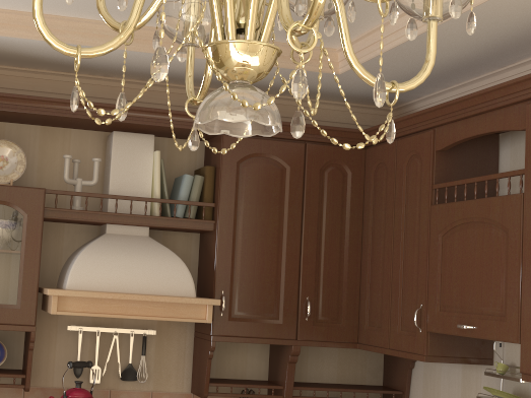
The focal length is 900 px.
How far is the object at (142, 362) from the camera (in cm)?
424.8
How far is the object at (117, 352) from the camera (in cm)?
422.1
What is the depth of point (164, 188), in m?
4.212
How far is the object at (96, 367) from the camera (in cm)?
420.7
